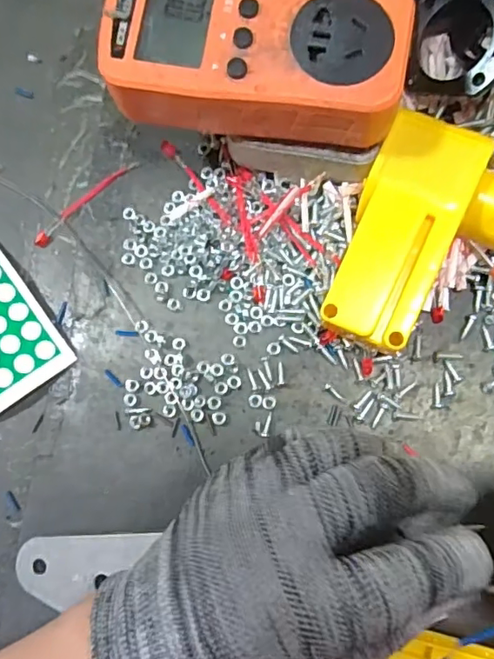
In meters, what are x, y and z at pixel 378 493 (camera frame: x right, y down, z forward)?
(0.040, 0.050, 0.158)

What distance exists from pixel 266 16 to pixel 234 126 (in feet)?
0.15

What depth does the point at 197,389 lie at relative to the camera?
0.28 metres

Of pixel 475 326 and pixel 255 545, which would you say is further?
pixel 475 326

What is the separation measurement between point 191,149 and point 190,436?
0.16m

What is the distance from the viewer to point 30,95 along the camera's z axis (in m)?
0.33

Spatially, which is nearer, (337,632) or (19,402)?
(337,632)

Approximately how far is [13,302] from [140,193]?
0.09 meters

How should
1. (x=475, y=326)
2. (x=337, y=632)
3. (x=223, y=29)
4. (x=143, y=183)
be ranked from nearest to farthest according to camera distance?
(x=337, y=632)
(x=223, y=29)
(x=475, y=326)
(x=143, y=183)

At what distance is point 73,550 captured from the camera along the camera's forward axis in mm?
262

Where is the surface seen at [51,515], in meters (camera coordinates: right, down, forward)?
(-0.105, 0.100, 0.282)

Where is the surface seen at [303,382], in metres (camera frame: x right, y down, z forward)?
(0.030, 0.028, 0.277)

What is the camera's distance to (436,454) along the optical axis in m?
0.26

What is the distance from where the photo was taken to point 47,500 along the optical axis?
0.934 feet

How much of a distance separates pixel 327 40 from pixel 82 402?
210mm

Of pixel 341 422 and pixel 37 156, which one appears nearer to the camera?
pixel 341 422

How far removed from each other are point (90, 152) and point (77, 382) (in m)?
0.13

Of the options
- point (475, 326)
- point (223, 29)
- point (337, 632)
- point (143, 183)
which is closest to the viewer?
point (337, 632)

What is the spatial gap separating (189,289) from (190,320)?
17 mm

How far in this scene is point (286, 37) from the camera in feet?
0.75

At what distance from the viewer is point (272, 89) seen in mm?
226

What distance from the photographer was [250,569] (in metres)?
0.15

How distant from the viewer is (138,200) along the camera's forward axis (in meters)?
0.30
